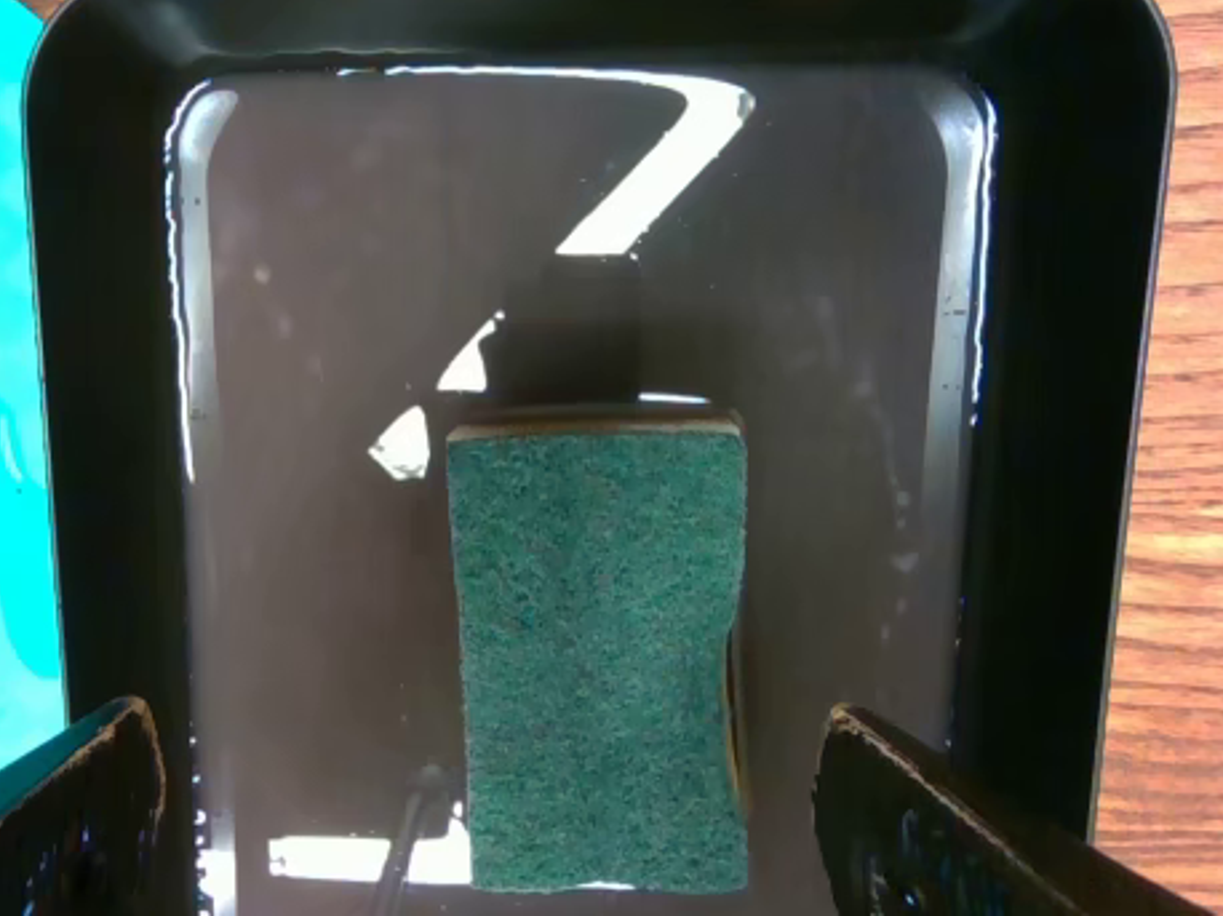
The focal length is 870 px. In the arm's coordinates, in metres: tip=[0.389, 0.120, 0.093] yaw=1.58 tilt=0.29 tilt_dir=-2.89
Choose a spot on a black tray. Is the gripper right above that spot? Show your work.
Black tray: at (1034, 30)
Going straight down, the gripper lands at: (510, 568)
Offset right in the picture ≈ 0.089 m
Offset up in the picture ≈ 0.095 m
Picture right, in the arm's axes = (cos(yaw), sin(yaw)) = (cos(1.58), sin(1.58)) = (-0.009, 1.000)
Picture up, in the arm's axes = (-sin(yaw), cos(yaw)) = (-1.000, -0.009)
Move = offset right × picture right + offset up × picture up = 0.089 × (-0.009, 1.000) + 0.095 × (-1.000, -0.009) = (-0.096, 0.088) m
Target = tip + move = (0.389, 0.120) + (-0.096, 0.088) = (0.293, 0.208) m
Length of the move = √((-0.096)² + 0.088²) = 0.130 m
Lined up (within 0.02 m)? 0.130 ≥ 0.02, so no
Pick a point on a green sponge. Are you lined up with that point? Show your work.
Green sponge: at (594, 503)
Going straight down, the gripper lands at: (510, 568)
Offset right in the picture ≈ 0.015 m
Offset up in the picture ≈ 0.012 m
Picture right, in the arm's axes = (cos(yaw), sin(yaw)) = (cos(1.58), sin(1.58)) = (-0.009, 1.000)
Picture up, in the arm's axes = (-sin(yaw), cos(yaw)) = (-1.000, -0.009)
Move = offset right × picture right + offset up × picture up = 0.015 × (-0.009, 1.000) + 0.012 × (-1.000, -0.009) = (-0.012, 0.015) m
Target = tip + move = (0.389, 0.120) + (-0.012, 0.015) = (0.377, 0.135) m
Length of the move = √((-0.012)² + 0.015²) = 0.019 m
Lined up (within 0.02 m)? 0.019 < 0.02, so yes
